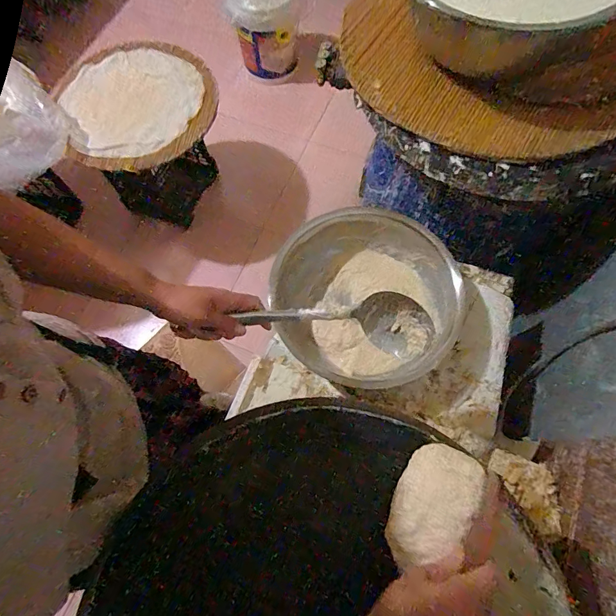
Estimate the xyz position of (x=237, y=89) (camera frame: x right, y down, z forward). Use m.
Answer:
(-0.354, -1.102, 1.917)

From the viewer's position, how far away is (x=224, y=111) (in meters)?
1.966

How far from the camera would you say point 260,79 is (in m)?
1.866

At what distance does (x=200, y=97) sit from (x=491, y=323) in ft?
3.706

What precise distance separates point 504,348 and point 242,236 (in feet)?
4.149

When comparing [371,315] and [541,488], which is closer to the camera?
[371,315]

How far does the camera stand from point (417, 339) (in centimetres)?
54.1

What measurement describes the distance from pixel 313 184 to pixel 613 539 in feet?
5.800

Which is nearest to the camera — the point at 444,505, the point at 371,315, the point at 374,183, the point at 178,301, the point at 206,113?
the point at 444,505

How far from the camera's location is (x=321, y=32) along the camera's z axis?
157.1 centimetres

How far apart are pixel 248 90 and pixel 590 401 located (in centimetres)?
192.6

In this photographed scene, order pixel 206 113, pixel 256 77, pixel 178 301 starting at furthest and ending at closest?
pixel 256 77 > pixel 206 113 > pixel 178 301

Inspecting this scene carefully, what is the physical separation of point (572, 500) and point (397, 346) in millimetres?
442

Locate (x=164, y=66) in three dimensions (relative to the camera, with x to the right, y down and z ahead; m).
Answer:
(-0.483, -0.814, 1.281)

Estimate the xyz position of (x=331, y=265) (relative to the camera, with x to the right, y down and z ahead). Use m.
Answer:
(0.057, -0.102, 0.925)

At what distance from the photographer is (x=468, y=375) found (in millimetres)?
796

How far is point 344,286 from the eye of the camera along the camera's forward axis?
2.907ft

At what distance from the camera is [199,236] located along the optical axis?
1765 millimetres

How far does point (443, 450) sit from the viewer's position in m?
0.457

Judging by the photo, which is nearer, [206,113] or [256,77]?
[206,113]

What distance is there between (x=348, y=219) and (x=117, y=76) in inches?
39.93

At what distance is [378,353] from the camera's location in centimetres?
78.9

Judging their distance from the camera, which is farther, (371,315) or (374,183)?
(374,183)
